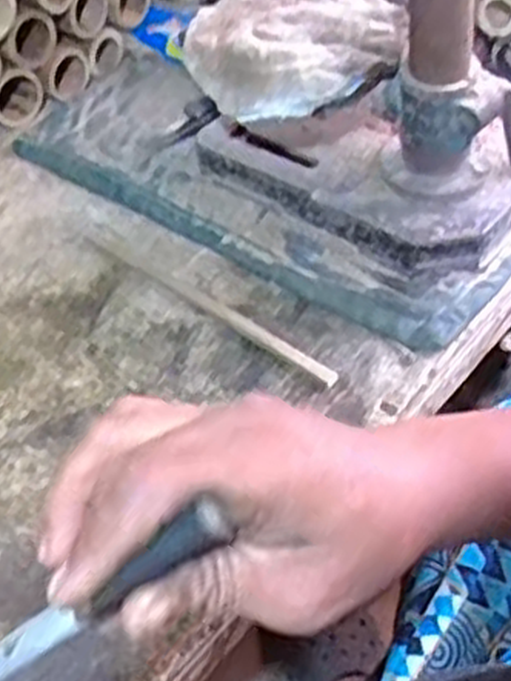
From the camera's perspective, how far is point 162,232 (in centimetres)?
80.7

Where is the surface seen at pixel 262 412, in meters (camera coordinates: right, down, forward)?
(0.002, 0.023, 0.295)

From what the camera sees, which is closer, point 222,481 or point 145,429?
point 222,481

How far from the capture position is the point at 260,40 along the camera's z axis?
2.343 ft

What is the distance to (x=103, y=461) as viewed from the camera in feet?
0.999

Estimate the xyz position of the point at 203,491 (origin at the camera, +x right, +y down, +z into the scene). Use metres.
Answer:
(-0.015, 0.044, 0.269)

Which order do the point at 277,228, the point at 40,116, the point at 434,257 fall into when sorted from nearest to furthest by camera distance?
the point at 434,257, the point at 277,228, the point at 40,116

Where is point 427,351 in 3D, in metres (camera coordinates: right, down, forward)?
(0.127, 0.008, 0.671)

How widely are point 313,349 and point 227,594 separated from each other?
0.419m

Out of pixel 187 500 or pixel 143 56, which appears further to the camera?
pixel 143 56

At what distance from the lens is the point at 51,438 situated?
659 mm

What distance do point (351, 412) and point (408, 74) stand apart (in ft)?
0.829

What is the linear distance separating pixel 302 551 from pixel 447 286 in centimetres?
46.0

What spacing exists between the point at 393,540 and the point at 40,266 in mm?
551

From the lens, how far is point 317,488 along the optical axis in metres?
0.282

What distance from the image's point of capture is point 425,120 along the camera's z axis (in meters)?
0.694

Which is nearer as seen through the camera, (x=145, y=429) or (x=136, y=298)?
(x=145, y=429)

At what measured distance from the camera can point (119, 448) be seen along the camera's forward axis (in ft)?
1.004

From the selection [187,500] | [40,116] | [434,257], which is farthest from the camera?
[40,116]

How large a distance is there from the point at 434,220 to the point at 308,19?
0.185 metres

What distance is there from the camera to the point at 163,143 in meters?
0.874

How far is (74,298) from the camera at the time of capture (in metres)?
0.755

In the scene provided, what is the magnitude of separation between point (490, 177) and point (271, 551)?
0.511 m
